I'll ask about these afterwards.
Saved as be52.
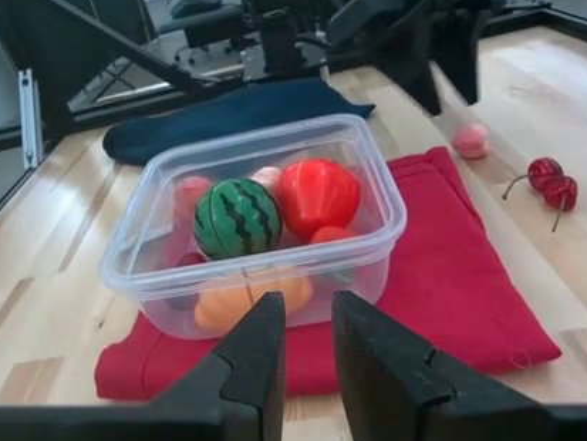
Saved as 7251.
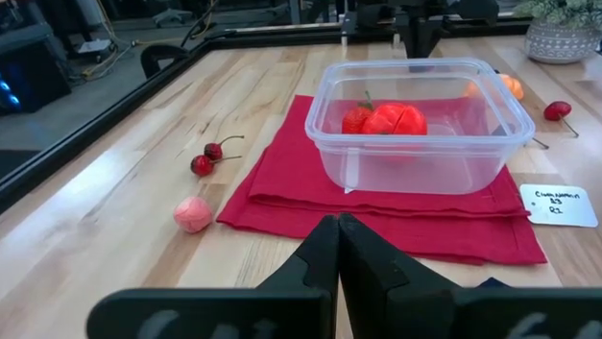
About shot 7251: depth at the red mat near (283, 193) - 29.2 centimetres
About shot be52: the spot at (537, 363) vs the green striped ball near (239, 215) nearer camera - the spot at (537, 363)
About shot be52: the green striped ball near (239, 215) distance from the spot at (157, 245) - 6.6 centimetres
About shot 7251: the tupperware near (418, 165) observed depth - 25.3 centimetres
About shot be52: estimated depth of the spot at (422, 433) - 5.9 centimetres
